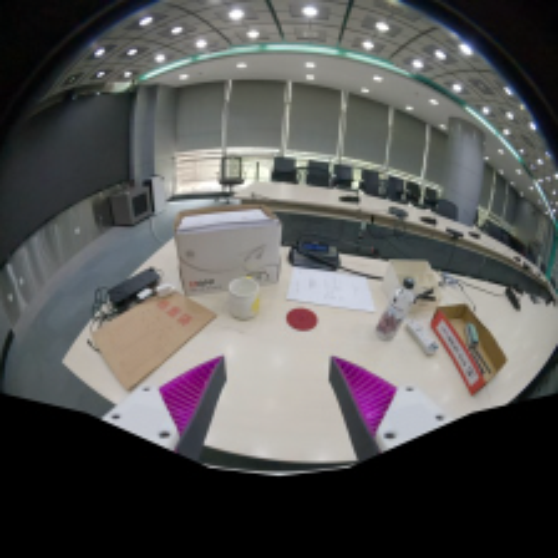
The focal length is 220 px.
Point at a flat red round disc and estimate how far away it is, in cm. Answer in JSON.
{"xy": [302, 320], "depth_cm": 61.0}
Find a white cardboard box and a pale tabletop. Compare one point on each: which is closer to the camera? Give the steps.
White cardboard box: pixel (227, 245), depth ≈ 59.7 cm
Pale tabletop: pixel (275, 354), depth ≈ 50.4 cm
Depths: 50.4 < 59.7
Answer: pale tabletop
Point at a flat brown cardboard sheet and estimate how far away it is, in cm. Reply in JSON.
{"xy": [150, 337], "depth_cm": 49.0}
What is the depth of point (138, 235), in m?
2.874
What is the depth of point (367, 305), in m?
0.684
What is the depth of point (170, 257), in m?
0.842
